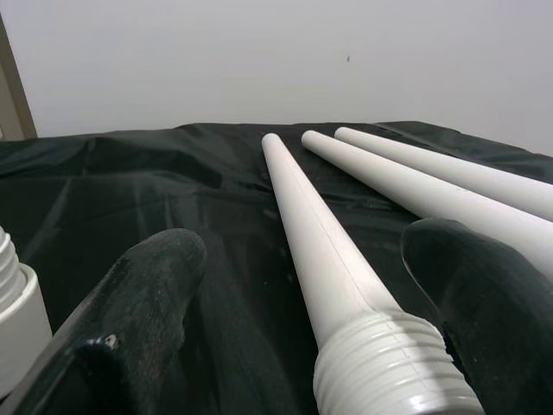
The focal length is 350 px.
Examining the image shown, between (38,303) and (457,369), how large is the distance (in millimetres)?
153

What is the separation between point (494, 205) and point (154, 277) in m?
0.210

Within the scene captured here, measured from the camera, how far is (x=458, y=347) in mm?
76

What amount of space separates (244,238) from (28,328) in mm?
121

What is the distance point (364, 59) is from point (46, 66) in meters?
0.506

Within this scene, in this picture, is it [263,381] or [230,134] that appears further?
[230,134]

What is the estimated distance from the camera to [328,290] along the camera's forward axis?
131 mm

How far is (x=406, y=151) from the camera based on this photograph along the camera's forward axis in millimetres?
355

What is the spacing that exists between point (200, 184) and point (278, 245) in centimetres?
11.9

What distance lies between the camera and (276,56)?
57.3 centimetres

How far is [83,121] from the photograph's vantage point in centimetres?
53.8

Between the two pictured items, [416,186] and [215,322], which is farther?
[416,186]

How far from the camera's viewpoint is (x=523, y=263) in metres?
0.068

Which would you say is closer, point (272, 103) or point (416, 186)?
point (416, 186)

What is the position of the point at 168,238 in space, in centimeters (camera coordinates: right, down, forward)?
(-2.7, 0.9, 8.6)

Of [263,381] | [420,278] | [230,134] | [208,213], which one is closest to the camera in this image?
[420,278]

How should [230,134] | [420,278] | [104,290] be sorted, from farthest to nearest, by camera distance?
[230,134], [420,278], [104,290]

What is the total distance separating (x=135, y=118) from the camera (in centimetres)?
54.9

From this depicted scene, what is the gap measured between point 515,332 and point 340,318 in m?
0.057

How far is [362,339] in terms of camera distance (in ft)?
0.308

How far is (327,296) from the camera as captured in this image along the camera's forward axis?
129mm

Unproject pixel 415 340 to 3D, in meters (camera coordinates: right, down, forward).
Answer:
(0.035, 0.035, 0.089)

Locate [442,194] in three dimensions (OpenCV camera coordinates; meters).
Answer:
(0.114, -0.006, 0.240)
